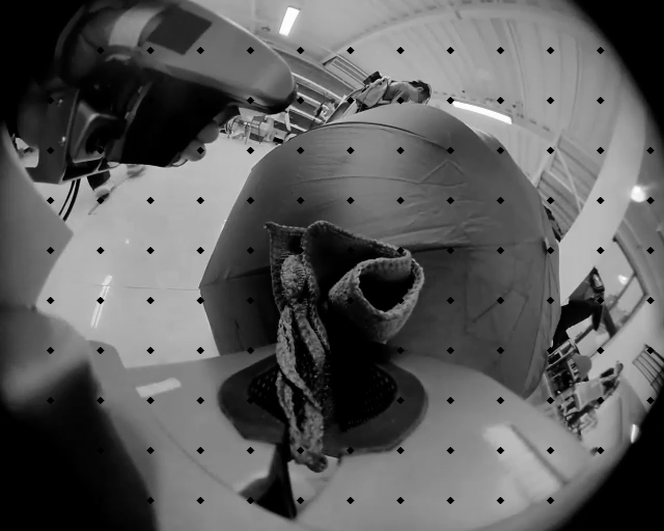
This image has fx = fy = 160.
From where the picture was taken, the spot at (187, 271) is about 44 centimetres away.
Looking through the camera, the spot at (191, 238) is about 53 centimetres away.
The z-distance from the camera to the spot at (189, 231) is 55 centimetres.
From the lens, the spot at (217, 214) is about 70 centimetres away.
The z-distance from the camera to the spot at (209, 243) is 56 centimetres.
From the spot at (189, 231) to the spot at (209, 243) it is 12 centimetres.
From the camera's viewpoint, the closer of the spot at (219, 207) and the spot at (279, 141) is the spot at (219, 207).
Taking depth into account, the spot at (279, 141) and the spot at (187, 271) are 448 centimetres apart.
